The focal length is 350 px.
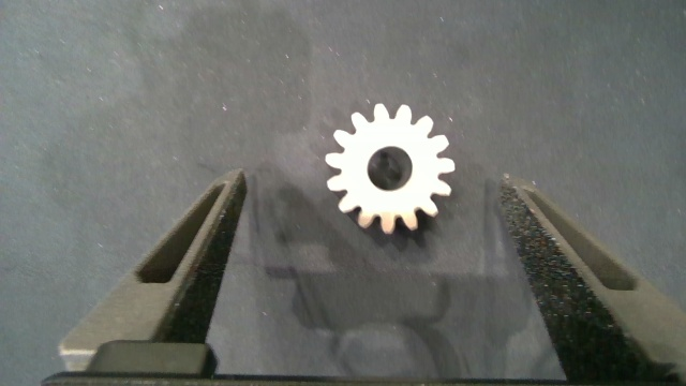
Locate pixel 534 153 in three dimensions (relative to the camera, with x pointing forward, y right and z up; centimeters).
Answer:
(14.0, 7.8, 1.6)

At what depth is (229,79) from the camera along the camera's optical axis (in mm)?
136

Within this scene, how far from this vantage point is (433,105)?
0.139m

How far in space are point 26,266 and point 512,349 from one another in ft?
0.648

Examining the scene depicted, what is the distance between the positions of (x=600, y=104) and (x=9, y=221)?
241mm

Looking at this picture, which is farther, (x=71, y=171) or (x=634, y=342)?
(x=71, y=171)

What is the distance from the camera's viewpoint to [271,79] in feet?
0.449

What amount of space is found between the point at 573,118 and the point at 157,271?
15.8cm

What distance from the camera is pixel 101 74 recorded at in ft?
0.443

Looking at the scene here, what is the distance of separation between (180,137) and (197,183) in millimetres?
19

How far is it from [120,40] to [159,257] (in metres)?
0.100

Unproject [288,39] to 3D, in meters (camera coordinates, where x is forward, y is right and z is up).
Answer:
(0.137, -0.021, 0.061)

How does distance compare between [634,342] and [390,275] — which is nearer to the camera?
[634,342]

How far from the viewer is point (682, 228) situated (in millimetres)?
142

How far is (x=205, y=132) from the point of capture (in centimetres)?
13.7

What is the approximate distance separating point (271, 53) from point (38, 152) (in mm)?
100

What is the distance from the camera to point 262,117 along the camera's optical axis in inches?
5.39

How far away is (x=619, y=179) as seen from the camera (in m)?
0.141

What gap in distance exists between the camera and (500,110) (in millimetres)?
139

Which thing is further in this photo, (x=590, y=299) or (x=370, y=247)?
(x=370, y=247)

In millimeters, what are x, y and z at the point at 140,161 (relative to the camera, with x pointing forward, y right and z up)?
(136, -79, 12)
